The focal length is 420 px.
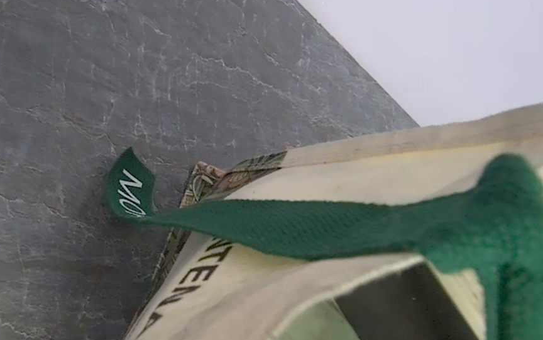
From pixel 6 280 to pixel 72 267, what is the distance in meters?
0.041

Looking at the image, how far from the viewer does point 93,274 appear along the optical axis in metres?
0.249

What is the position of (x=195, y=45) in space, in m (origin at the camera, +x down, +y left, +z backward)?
(-0.089, 0.062, -0.345)

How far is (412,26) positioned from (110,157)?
13.12 inches

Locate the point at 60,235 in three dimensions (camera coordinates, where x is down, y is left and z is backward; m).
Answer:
(0.036, 0.128, -0.237)

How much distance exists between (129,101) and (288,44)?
0.187 meters

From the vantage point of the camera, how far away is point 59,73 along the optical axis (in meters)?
0.255

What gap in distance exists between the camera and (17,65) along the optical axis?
0.774ft

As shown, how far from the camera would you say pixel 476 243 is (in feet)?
0.323

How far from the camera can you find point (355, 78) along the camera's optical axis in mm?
505

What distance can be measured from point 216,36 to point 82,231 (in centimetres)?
19.1

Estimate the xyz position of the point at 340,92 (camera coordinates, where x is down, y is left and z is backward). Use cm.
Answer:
(-6.9, -6.3, -48.2)

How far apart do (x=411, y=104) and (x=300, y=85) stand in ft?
0.643

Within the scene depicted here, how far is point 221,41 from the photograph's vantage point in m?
0.367

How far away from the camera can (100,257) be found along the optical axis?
0.834ft

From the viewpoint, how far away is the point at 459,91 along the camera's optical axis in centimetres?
55.8

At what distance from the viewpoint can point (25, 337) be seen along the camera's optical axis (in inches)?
8.25
